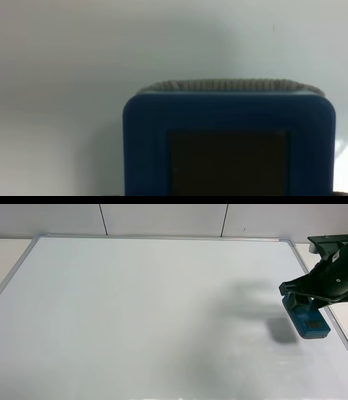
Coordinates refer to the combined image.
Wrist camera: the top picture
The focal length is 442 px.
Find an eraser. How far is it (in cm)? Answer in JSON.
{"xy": [229, 170], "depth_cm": 11.9}
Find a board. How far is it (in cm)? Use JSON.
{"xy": [200, 24], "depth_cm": 17.6}
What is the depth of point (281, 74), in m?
0.181
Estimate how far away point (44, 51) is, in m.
0.175
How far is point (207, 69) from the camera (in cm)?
18.0
